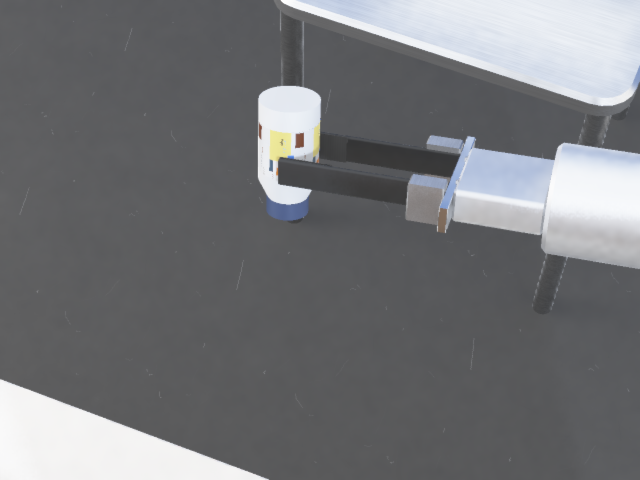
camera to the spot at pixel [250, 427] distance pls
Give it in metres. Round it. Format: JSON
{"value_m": 1.7}
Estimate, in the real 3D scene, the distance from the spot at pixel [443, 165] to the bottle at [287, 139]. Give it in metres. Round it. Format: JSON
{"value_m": 0.1}
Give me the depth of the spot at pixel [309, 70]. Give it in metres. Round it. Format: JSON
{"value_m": 2.0}
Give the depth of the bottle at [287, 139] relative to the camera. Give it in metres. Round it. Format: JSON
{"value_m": 0.9}
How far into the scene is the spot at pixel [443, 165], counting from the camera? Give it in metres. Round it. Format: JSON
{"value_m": 0.9}
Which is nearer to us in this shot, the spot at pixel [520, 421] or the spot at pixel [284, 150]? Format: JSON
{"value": "spot at pixel [284, 150]"}
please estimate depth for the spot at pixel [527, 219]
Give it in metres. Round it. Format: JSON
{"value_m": 0.8}
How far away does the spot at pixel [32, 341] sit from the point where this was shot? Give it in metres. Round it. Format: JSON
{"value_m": 1.8}
